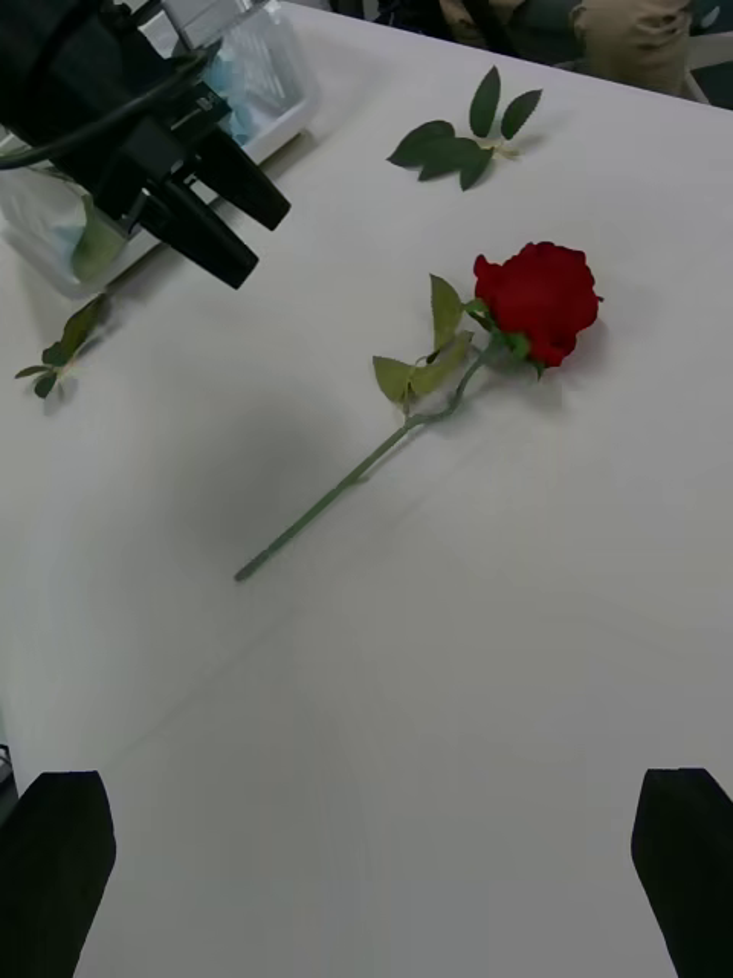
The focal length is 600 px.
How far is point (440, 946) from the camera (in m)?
0.281
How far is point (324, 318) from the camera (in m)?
0.522
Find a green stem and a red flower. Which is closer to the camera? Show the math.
Green stem: at (458, 391), depth ~ 41.9 cm
Red flower: at (545, 294), depth ~ 36.9 cm
Depths: 36.9 < 41.9
Closer to the camera: red flower
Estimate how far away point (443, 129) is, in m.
0.563
